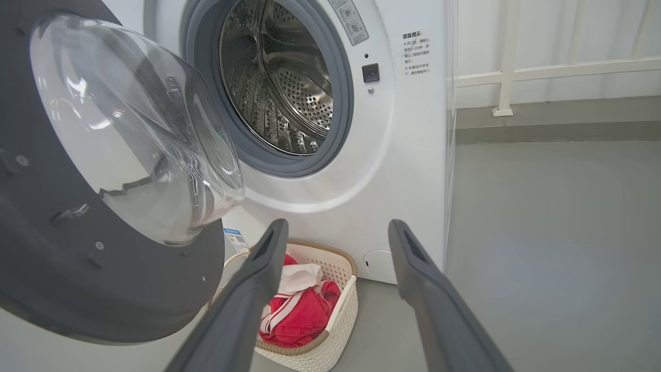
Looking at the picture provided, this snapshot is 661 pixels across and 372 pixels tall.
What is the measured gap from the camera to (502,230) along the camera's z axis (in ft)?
2.030

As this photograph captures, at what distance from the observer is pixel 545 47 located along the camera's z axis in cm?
85.3

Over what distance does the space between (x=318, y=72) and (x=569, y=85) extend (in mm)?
975

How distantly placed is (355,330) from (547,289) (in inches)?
15.05

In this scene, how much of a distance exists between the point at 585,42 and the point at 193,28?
3.873 ft

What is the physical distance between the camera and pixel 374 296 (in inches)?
21.75

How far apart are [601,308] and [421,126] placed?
47.3 centimetres

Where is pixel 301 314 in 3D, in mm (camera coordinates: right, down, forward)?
(-51, 243, 467)

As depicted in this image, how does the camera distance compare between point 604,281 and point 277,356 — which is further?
point 604,281

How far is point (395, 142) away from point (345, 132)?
8.4cm

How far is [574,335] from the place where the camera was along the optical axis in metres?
0.396

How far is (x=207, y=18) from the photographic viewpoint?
1.296 feet

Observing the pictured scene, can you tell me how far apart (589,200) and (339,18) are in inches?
30.23

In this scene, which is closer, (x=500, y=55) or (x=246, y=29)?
(x=246, y=29)

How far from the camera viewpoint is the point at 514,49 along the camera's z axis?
2.725 ft

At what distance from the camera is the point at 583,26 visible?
784 mm

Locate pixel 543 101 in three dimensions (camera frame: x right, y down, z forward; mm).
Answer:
(859, -329, 984)

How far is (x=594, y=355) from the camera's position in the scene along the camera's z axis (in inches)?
14.40

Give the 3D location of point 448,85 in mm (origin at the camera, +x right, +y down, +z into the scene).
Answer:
(144, -118, 302)

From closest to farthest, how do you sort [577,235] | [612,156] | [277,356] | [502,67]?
[277,356], [577,235], [612,156], [502,67]

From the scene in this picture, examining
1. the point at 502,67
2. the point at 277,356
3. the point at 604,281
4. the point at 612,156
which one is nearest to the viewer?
the point at 277,356

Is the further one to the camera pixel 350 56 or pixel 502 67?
pixel 502 67

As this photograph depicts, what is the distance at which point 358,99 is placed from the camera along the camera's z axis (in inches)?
14.26
